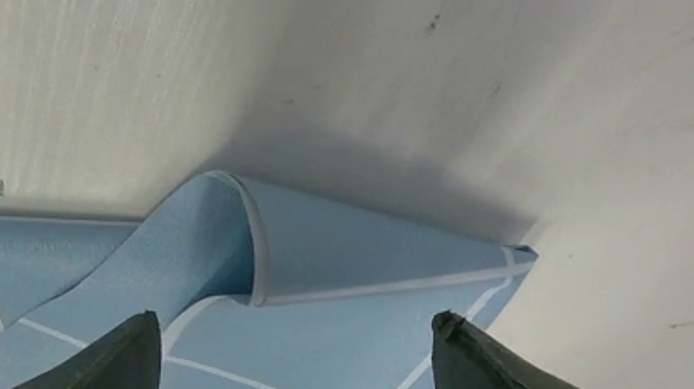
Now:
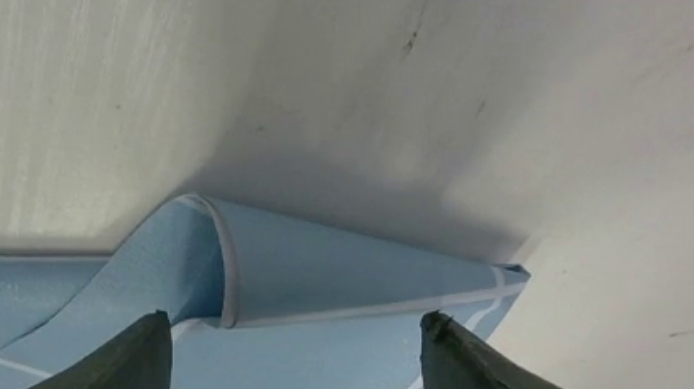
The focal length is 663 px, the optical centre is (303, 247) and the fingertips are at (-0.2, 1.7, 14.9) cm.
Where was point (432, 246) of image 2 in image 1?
[446, 226]
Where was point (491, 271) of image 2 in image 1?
[502, 251]
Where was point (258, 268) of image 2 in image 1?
[285, 245]
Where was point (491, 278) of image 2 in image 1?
[502, 257]
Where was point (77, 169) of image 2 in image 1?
[116, 135]
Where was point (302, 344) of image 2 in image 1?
[318, 316]
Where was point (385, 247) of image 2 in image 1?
[400, 222]
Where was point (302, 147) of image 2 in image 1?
[327, 121]
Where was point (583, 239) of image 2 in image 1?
[589, 224]
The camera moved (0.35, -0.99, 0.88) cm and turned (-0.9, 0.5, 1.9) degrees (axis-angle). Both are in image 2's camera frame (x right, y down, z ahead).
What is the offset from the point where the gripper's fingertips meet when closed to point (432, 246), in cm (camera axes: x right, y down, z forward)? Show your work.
Same point in image 1: (446, 226)
Lens distortion: small
With the camera's turn undone = (446, 226) rotated by (0.9, -0.5, -1.9) degrees = (439, 211)
Shift in y = 211 - 246 = -35 px
Pixels from centre = 211 - 247 = -36 px
Depth = (focal length * move down - pixels from centre * move ahead) / shift = (663 * (-0.99) - (-36) * 0.88) / (-35) = (-656.37 - (-31.68)) / (-35) = -624.69 / (-35) = 17.8 cm
Right of the camera = (x - centre x) * depth / focal length = (432 - 303) * 17.8 / 663 = 3.5 cm
Down from the camera = (y - centre y) * depth / focal length = (246 - 247) * 17.8 / 663 = 0.0 cm
Offset = (right, down, depth) - fingertips = (3.5, 0.0, 17.8) - (-0.2, 1.7, 14.9) = (3.7, -1.7, 2.9) cm
If I closed now, would that point be between the fingertips? no
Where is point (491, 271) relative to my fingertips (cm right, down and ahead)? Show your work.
Same point in image 1: (502, 251)
Lens distortion: small
With the camera's turn undone = (502, 251) rotated by (0.9, -0.5, -1.9) degrees = (496, 234)
Shift in y = 234 - 271 = -37 px
Pixels from centre = 234 - 247 = -13 px
Depth = (focal length * move down - pixels from centre * move ahead) / shift = (663 * (-0.99) - (-13) * 0.88) / (-37) = (-656.37 - (-11.44)) / (-37) = -644.93 / (-37) = 17.4 cm
Right of the camera = (x - centre x) * depth / focal length = (491 - 303) * 17.4 / 663 = 4.9 cm
Down from the camera = (y - centre y) * depth / focal length = (271 - 247) * 17.4 / 663 = 0.6 cm
Offset = (right, down, depth) - fingertips = (4.9, 0.6, 17.4) - (-0.2, 1.7, 14.9) = (5.1, -1.1, 2.5) cm
If I closed now, would that point be between the fingertips? no
